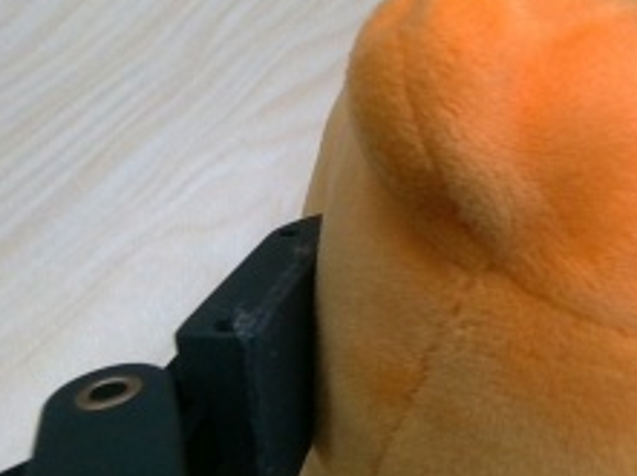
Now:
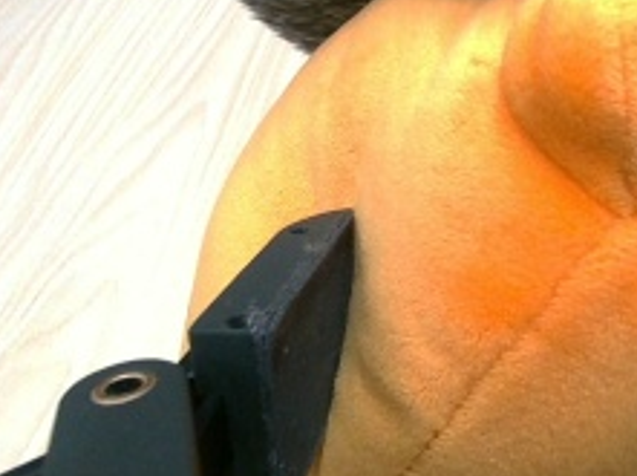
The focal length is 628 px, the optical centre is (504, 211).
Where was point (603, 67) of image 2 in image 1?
moved
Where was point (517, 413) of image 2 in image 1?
moved
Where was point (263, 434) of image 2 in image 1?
on the gripper
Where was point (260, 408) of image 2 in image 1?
on the gripper
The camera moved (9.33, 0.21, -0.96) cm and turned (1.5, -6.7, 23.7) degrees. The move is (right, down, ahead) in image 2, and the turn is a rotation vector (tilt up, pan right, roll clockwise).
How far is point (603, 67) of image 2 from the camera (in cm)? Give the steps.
In image 1: it moved, so can't triangulate
Estimated depth ≈ 6.8 cm
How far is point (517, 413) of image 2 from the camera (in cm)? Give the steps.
In image 1: it moved, so can't triangulate
Estimated depth ≈ 7.6 cm
